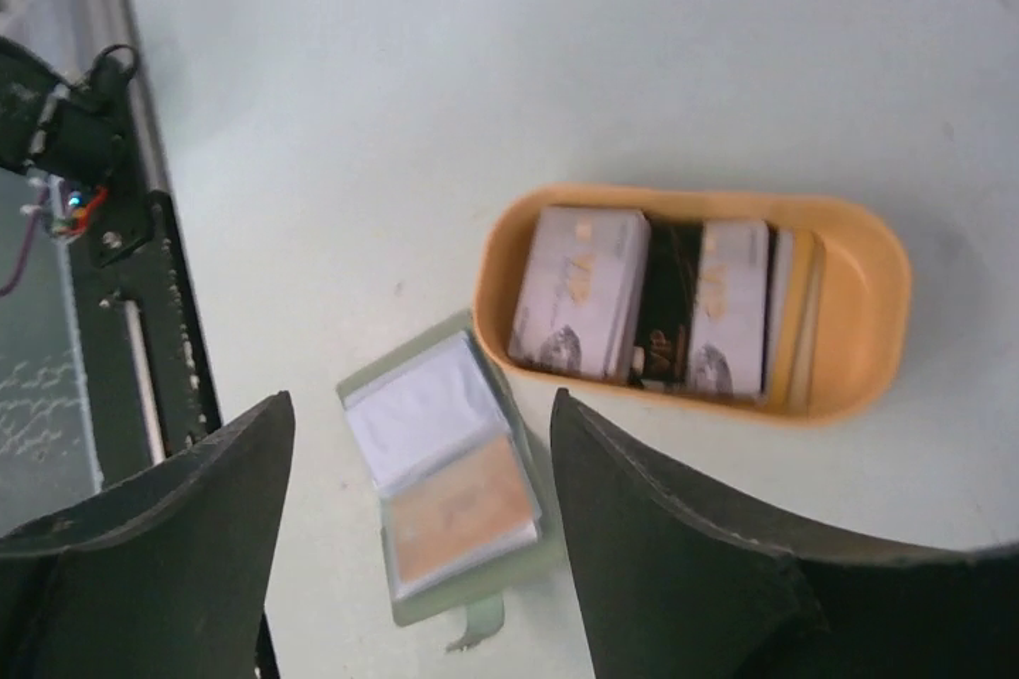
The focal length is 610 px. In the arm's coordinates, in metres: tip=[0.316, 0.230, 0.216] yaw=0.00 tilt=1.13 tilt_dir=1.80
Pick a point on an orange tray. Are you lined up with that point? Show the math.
Orange tray: at (865, 265)
Spot straight below the gripper: (584, 432)
Error right in the picture ~ 0.134 m
Error up in the picture ~ 0.073 m
Picture right, in the arm's axes = (cos(yaw), sin(yaw)) = (cos(0.00), sin(0.00)) = (1.000, 0.000)
Picture up, in the arm's axes = (-sin(yaw), cos(yaw)) = (0.000, 1.000)
Move = error right * picture right + error up * picture up = 0.134 * (1.000, 0.000) + 0.073 * (0.000, 1.000) = (0.134, 0.073) m
New position = tip + move = (0.316, 0.230) + (0.134, 0.073) = (0.450, 0.303) m
Length of the move = sqrt(0.134**2 + 0.073**2) = 0.153 m
Lined up (within 0.02 m)? 0.153 >= 0.02, so no
